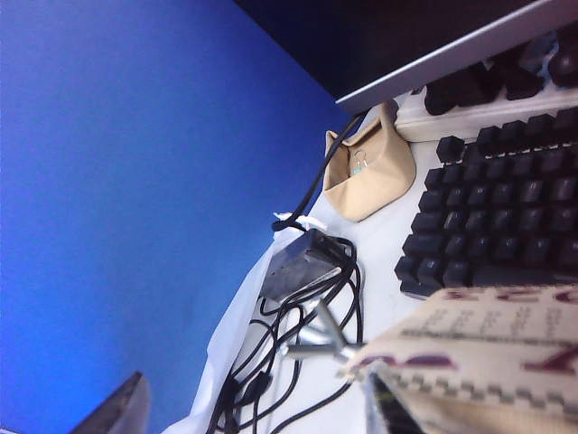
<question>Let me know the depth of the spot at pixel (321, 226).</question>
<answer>44.8 centimeters.</answer>
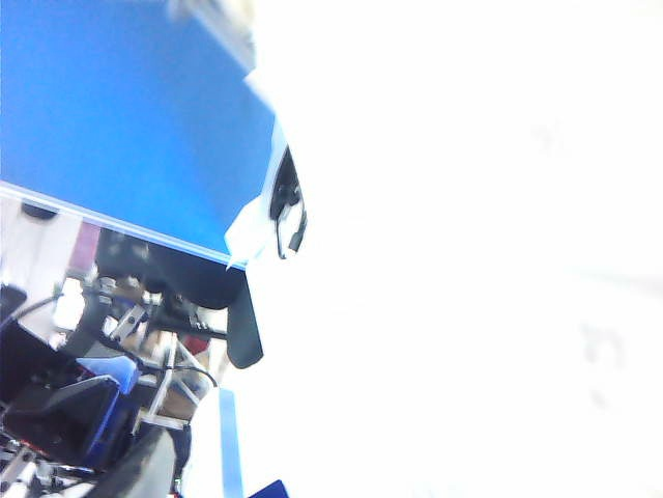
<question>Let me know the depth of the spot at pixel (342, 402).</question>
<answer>27.3 centimeters.</answer>
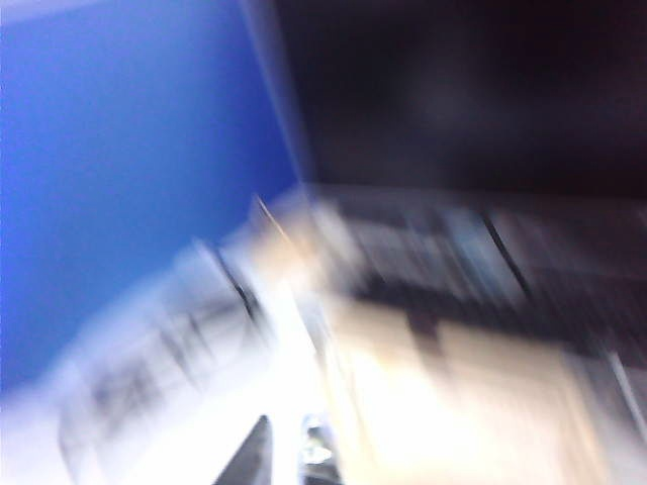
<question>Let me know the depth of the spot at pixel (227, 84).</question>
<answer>64.4 centimeters.</answer>
